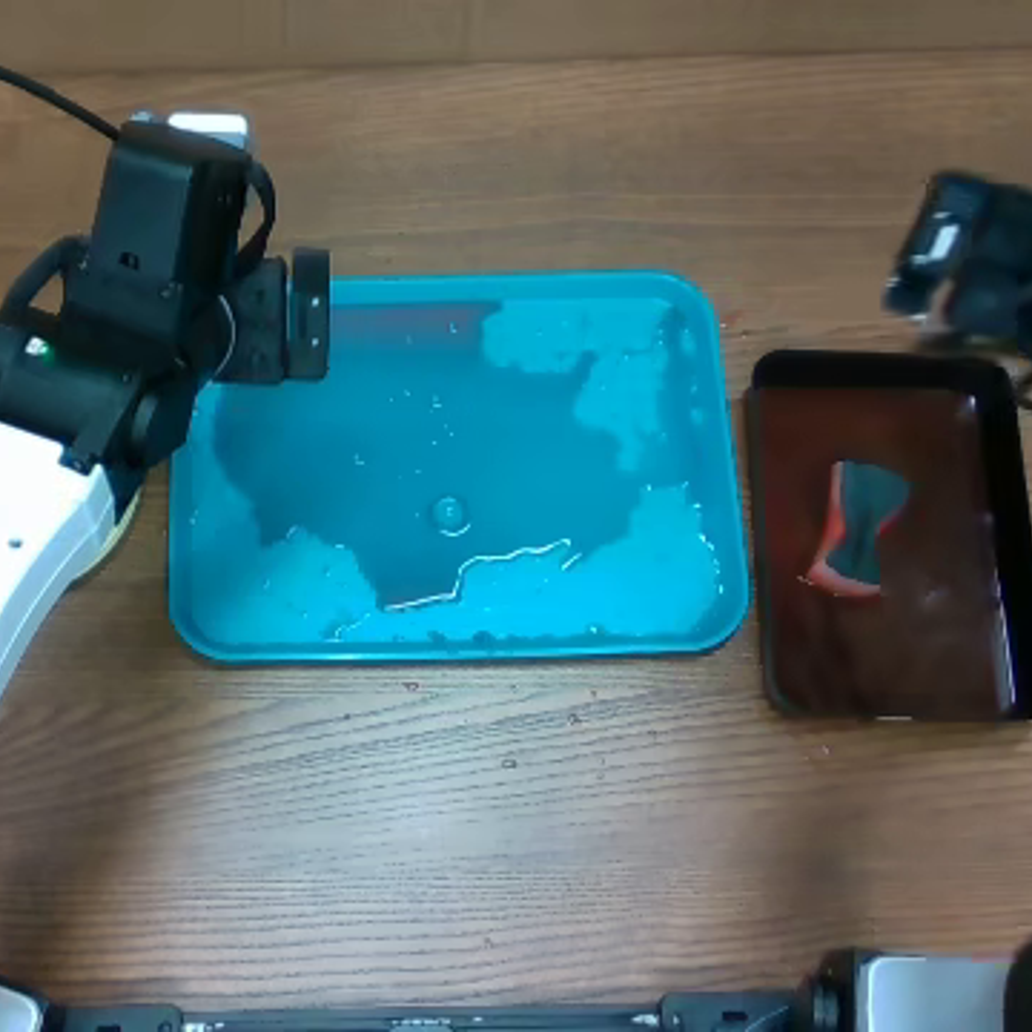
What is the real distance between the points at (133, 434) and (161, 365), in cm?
3.0
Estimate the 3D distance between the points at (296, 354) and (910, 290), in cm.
29.9
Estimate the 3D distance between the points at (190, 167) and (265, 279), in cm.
14.2
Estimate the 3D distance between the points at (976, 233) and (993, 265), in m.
0.02
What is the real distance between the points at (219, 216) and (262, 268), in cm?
10.6
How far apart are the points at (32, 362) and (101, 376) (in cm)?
2.7
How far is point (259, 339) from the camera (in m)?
0.67
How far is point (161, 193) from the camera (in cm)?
52.4
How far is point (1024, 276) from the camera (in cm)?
57.3
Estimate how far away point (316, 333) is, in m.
0.69
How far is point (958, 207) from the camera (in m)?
0.59
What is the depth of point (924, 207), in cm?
59.6
